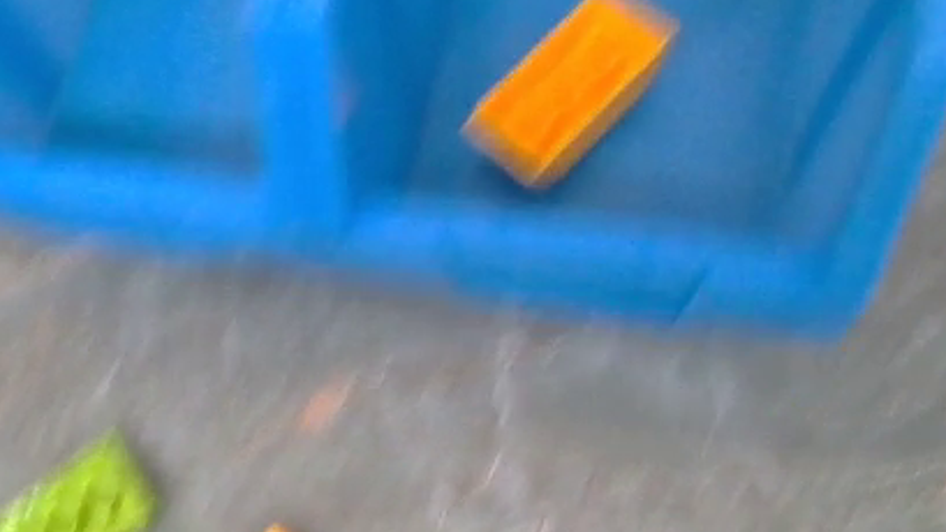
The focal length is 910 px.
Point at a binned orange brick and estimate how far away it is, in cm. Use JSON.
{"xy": [586, 75], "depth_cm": 29.5}
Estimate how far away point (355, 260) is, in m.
0.277
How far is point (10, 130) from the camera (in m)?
0.341
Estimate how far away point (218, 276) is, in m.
0.332
